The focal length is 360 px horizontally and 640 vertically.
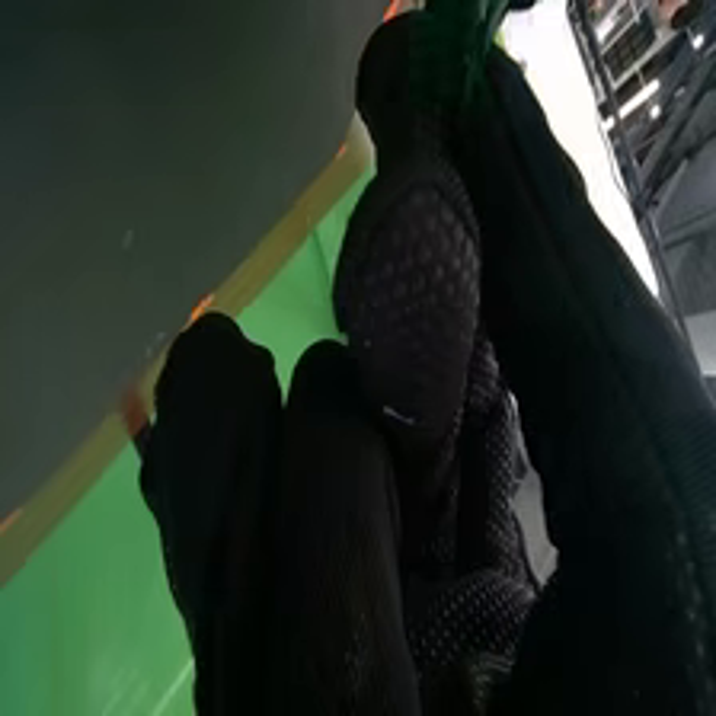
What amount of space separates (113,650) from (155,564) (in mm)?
172

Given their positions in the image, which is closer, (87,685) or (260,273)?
(260,273)

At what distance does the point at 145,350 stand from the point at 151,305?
3.7 centimetres

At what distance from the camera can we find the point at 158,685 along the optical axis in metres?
1.103

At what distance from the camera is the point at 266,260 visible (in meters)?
0.373

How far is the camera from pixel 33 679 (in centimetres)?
100.3

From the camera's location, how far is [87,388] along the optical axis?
24.6cm

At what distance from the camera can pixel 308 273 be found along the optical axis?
129.0 centimetres

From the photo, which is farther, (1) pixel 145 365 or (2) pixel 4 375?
(1) pixel 145 365

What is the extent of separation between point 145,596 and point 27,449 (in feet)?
3.462

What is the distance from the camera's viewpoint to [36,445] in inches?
9.20

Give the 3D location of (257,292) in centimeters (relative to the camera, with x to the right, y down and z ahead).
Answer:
(-12.2, -4.1, 42.2)

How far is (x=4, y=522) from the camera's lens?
0.835 ft

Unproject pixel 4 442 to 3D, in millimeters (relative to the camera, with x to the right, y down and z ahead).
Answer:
(-207, 29, 208)

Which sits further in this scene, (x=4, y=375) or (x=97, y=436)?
(x=97, y=436)

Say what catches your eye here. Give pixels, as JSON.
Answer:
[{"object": "dark green stem", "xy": [465, 30]}]

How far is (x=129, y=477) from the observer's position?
1.102m

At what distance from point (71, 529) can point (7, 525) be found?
1.008 meters
